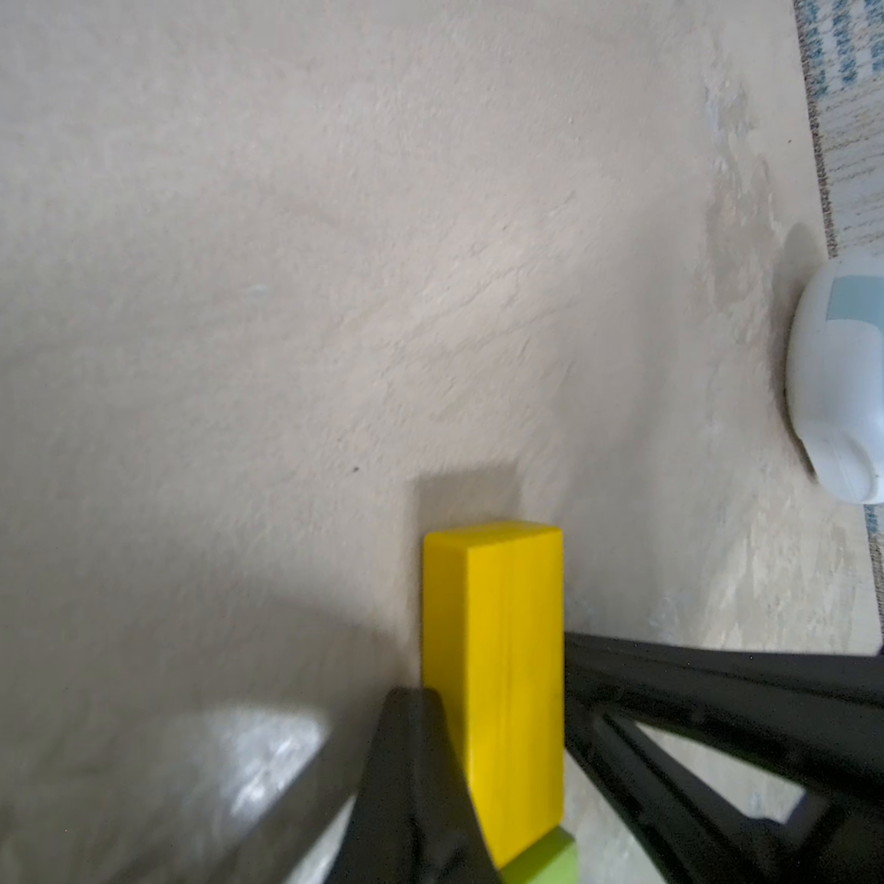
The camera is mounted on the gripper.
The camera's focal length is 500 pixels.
the lime green block at (549,862) less than 0.81 inches from the end effector fingertips
(yes/no)
Answer:
No.
in gripper frame, up/down to the yellow block at (489,568)? No need to be exact.
Answer:
Up by 1 inch.
From where this photo was taken, how far away is the yellow block at (489,568)? No need to be exact.
Answer:
3 inches.
is the gripper right of the yellow block at (489,568)
(yes/no)
Answer:
No.
